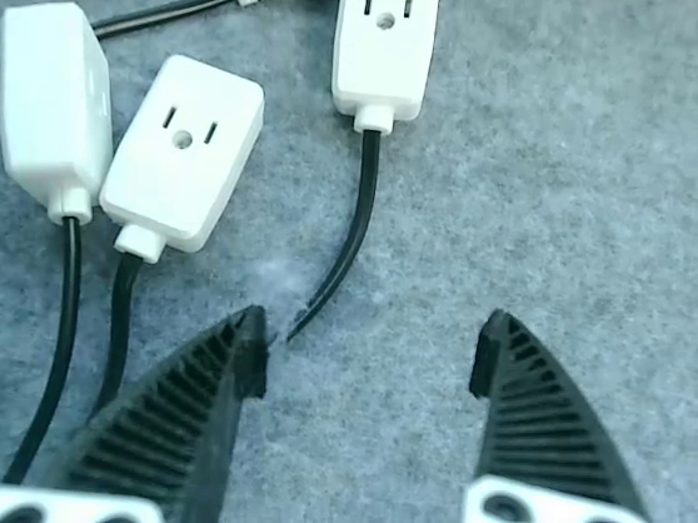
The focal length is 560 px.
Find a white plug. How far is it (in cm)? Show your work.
Location: (185, 148)
Edge pixels: (137, 254), (220, 70)
Size in pixels = sqrt((220 - 137)^2 + (254 - 70)^2) = 202 px
Real size: about 5.9 cm
Depth = focal length * real size / size in pixels = 560 * 5.9 / 202 = 16.4 cm
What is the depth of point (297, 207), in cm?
17.3
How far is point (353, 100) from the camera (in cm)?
17.3
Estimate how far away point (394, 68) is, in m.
0.172
